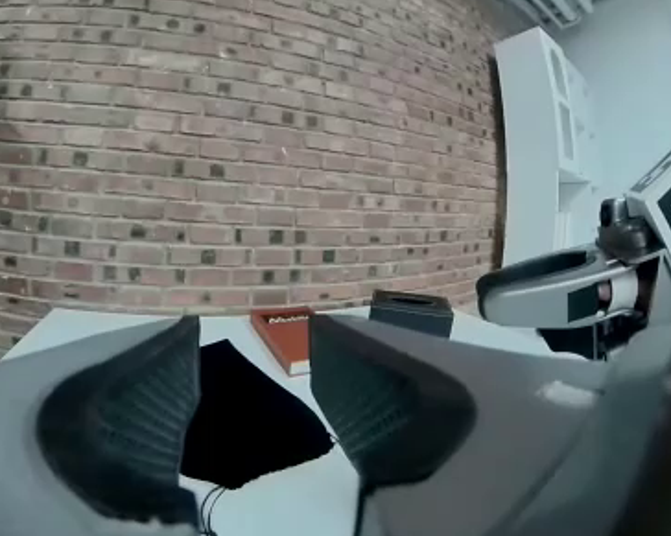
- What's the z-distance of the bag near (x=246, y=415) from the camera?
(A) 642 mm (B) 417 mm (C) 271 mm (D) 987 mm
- (B) 417 mm
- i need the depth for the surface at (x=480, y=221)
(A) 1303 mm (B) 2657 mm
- (A) 1303 mm
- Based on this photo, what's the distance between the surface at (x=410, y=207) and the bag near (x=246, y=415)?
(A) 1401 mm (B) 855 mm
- (B) 855 mm
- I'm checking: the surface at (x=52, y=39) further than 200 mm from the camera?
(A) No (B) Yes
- (B) Yes
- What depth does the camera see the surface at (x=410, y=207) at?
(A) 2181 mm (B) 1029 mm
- (B) 1029 mm
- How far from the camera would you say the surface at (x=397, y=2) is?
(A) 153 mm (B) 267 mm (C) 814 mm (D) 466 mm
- (C) 814 mm
